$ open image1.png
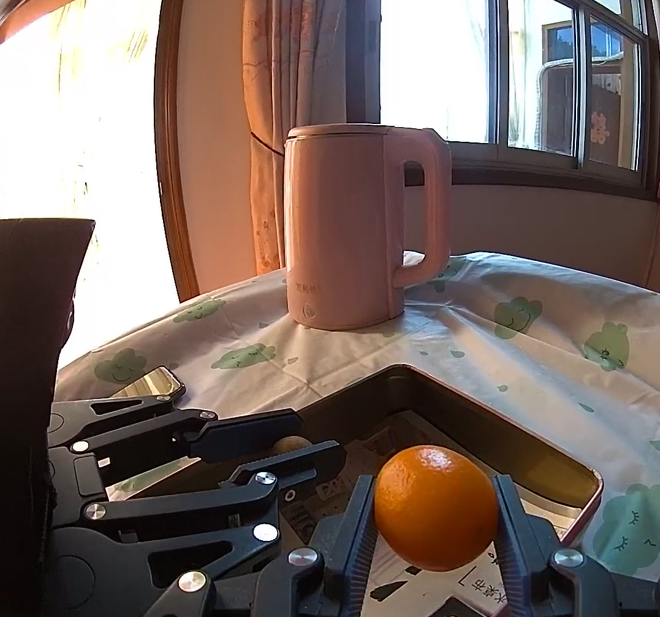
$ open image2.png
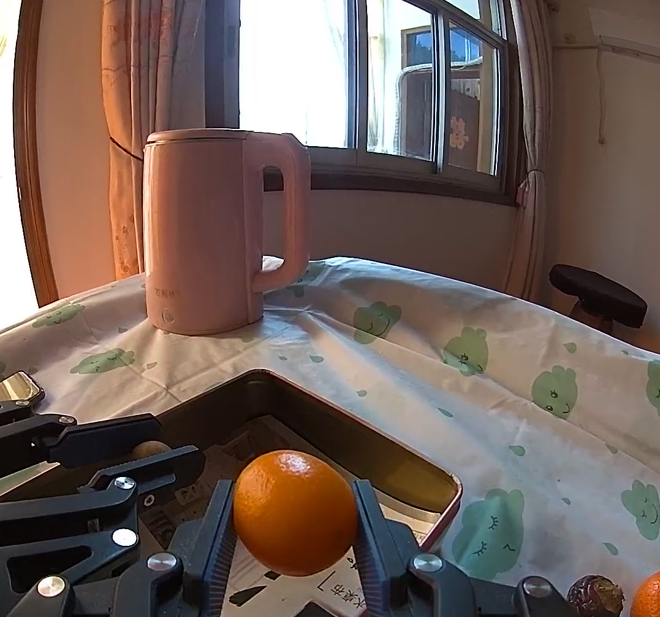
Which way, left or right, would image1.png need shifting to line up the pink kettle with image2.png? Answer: Left
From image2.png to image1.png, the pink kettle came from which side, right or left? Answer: Left
